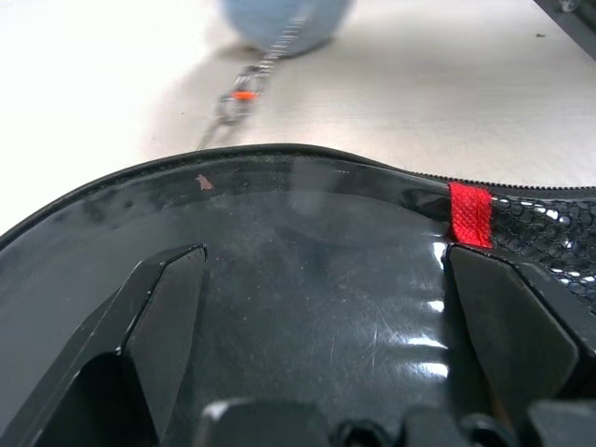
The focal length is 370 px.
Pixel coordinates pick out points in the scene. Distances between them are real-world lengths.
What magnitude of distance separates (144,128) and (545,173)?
162 mm

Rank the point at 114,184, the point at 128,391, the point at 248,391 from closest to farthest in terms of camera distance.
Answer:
the point at 128,391 < the point at 248,391 < the point at 114,184

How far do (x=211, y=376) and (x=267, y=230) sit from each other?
0.149 feet

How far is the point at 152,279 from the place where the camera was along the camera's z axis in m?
0.07

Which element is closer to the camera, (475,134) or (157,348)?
(157,348)

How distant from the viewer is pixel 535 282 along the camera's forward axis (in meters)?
0.07

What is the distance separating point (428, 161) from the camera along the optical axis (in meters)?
0.14

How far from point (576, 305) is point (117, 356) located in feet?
0.26

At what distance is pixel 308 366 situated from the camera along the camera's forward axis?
9.3 centimetres

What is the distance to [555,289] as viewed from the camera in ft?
0.23

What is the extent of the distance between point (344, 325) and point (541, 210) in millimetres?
64

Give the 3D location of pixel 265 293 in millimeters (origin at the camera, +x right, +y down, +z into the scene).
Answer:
(-9, 19, 104)

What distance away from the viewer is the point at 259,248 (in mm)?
112

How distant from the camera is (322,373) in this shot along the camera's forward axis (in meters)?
0.09

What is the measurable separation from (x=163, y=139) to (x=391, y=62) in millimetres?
112

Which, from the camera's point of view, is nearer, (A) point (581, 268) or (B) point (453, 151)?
(A) point (581, 268)

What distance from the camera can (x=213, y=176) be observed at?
0.12 metres

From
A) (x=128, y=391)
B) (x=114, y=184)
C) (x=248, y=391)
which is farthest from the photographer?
(x=114, y=184)

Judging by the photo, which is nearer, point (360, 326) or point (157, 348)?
point (157, 348)

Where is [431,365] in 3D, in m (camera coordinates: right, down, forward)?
(0.033, 0.035, 0.091)

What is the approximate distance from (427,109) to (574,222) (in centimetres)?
7.6

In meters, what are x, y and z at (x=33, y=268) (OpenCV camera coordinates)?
(-0.083, 0.013, 0.112)

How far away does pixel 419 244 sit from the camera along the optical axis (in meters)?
0.11
